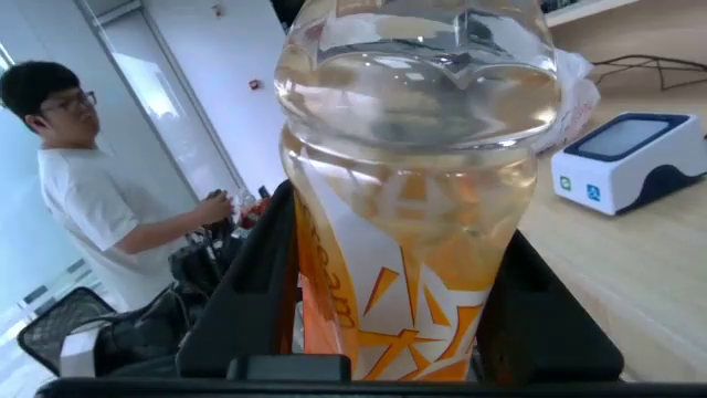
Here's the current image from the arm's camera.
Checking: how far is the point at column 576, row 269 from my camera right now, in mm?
Around 326 mm
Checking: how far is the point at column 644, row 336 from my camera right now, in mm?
Around 242 mm
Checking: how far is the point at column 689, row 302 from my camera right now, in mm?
Around 251 mm
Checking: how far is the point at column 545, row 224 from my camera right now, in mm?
Around 411 mm
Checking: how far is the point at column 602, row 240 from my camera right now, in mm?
Around 346 mm
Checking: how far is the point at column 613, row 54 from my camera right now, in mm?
Around 813 mm
